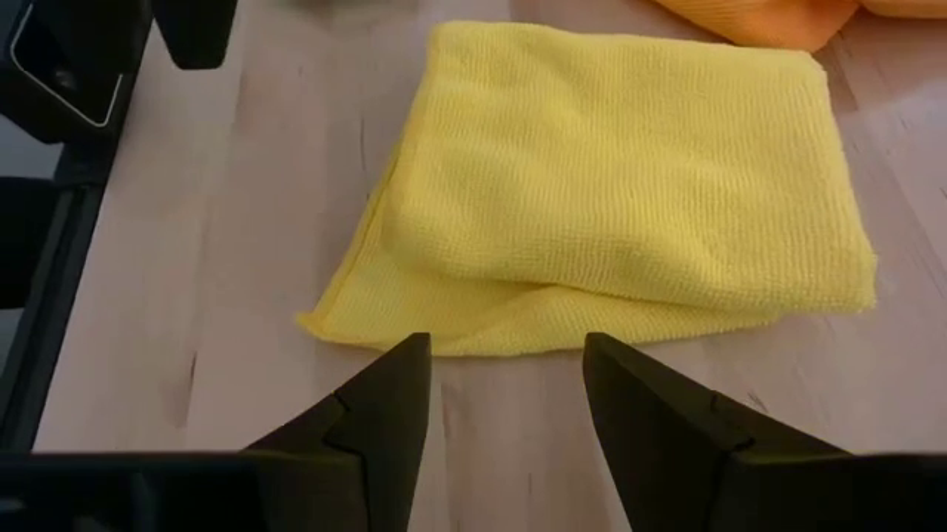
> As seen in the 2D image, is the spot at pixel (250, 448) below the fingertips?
Yes.
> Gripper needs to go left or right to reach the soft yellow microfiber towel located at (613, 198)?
Right.
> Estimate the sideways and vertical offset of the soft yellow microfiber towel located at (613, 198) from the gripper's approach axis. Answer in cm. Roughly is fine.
Right: 4 cm, then up: 2 cm.
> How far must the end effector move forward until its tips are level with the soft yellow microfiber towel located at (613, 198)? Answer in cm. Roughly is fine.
Around 6 cm.
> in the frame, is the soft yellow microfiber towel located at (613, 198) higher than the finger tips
Yes.
